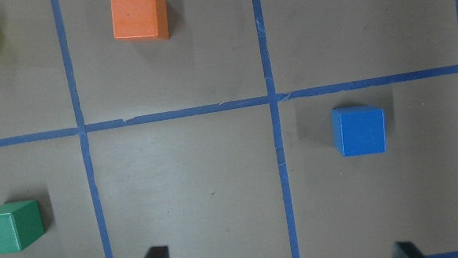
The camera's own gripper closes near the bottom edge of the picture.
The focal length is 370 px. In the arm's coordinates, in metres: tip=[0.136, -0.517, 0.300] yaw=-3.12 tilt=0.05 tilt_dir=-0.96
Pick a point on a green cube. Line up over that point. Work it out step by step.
Green cube: at (19, 218)
Spot straight below the gripper: (268, 149)
Offset right in the picture ≈ -0.305 m
Offset up in the picture ≈ -0.074 m
Picture right, in the arm's axes = (cos(yaw), sin(yaw)) = (cos(-3.12), sin(-3.12)) = (-1.000, -0.022)
Picture up, in the arm's axes = (-sin(yaw), cos(yaw)) = (0.022, -1.000)
Move = offset right × picture right + offset up × picture up = -0.305 × (-1.000, -0.022) + (-0.074) × (0.022, -1.000) = (0.303, 0.081) m
Goal = tip + move = (0.136, -0.517) + (0.303, 0.081) = (0.439, -0.436) m
Distance to move = √(0.303² + 0.081²) = 0.314 m
Already lined up (within 0.02 m)? 0.314 ≥ 0.02, so no
